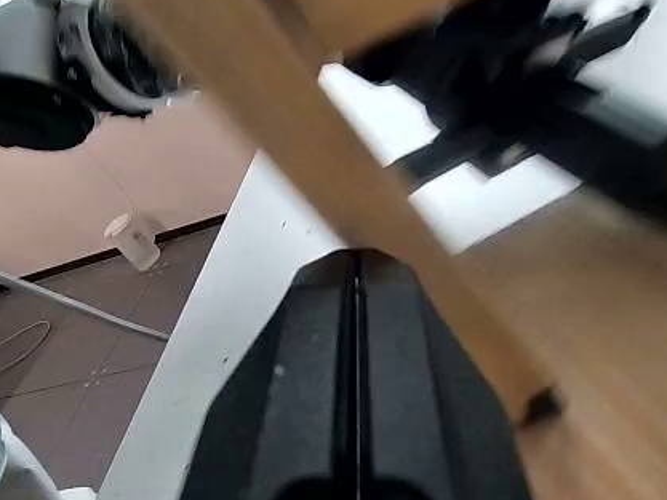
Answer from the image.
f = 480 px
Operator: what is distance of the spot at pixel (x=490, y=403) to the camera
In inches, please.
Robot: 2.5 inches
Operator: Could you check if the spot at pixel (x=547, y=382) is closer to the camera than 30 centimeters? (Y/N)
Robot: Y
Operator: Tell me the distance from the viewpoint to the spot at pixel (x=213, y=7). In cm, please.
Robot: 8.7 centimeters
